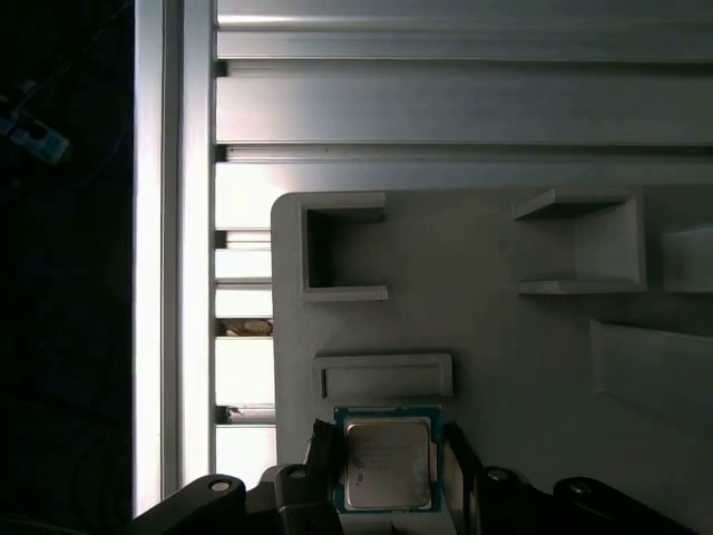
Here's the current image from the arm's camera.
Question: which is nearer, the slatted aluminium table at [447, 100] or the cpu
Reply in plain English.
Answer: Pretty sure it's the cpu.

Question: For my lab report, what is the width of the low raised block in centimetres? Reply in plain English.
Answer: Roughly 1.9cm.

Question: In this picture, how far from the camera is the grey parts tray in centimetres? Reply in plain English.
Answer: It's roughly 19.3cm from the lens.

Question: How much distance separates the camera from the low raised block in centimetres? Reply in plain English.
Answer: 18.3cm, roughly.

